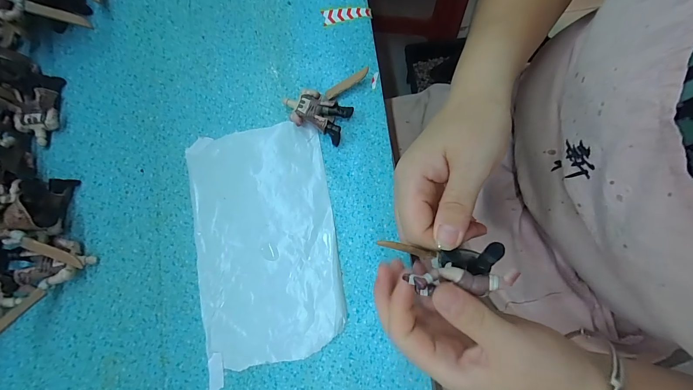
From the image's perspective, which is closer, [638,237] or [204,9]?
[638,237]

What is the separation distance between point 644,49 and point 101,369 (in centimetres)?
43.2

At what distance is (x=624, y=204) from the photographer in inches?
7.86

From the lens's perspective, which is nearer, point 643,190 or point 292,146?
point 643,190

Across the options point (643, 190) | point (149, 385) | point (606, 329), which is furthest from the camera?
point (606, 329)

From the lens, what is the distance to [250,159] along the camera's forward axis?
28.4 cm

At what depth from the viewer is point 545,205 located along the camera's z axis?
0.919ft

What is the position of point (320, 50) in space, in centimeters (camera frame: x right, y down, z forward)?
(-2.5, -13.7, 30.2)

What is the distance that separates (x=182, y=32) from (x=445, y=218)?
29.7 centimetres

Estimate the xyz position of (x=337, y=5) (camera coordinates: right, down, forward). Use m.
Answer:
(-0.009, -0.184, 0.310)

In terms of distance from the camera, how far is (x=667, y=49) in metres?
0.165

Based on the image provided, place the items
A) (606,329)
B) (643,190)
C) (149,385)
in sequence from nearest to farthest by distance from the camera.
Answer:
(643,190)
(149,385)
(606,329)

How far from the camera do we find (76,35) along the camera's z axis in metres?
0.305

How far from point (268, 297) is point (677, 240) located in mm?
271

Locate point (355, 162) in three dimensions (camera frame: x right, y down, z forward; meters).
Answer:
(0.008, -0.030, 0.288)

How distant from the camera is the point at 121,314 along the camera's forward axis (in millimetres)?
266

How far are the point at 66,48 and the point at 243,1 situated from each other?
173 mm

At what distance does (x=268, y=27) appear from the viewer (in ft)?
1.003

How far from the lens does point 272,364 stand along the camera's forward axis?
257 millimetres

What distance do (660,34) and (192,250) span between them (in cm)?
34.3

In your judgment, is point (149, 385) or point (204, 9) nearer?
point (149, 385)

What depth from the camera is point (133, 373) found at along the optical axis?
257 mm
